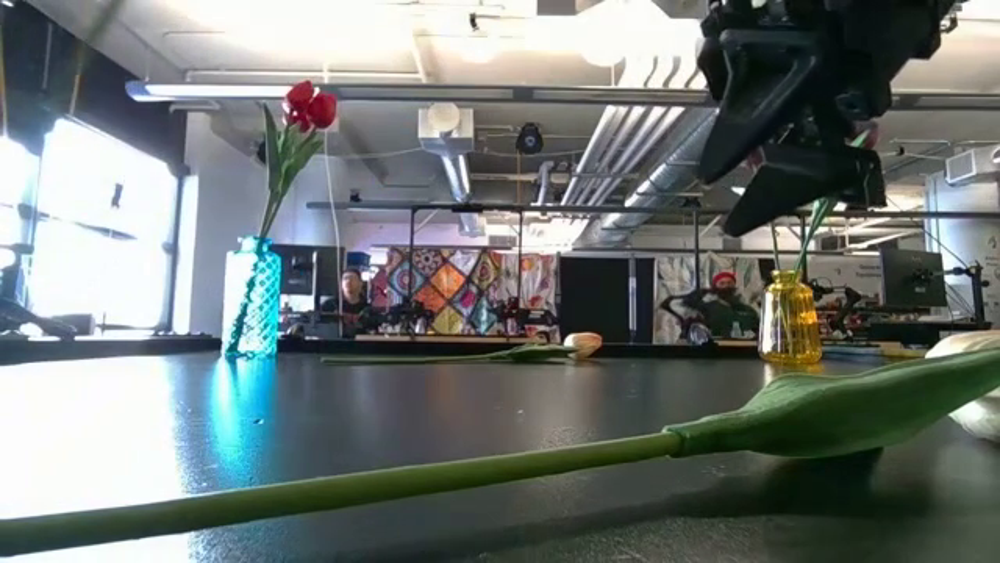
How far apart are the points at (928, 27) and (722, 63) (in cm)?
10.3
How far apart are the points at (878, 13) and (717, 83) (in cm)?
9.7
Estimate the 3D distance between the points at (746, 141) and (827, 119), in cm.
8.2
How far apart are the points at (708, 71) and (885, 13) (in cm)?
10.0
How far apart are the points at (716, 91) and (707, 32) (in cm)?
4.2
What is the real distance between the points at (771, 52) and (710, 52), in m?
0.08
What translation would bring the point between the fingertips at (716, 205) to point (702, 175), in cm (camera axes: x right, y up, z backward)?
-1.5, 1.3, 1.8
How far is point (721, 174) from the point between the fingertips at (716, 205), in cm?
2.7
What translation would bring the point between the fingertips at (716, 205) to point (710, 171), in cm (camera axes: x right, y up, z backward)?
-1.2, 1.5, 2.0
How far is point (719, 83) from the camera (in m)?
0.35
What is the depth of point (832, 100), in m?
0.28
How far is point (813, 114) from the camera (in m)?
0.29
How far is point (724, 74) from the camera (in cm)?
33.8
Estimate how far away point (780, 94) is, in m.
0.25
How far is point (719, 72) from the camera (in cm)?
33.8
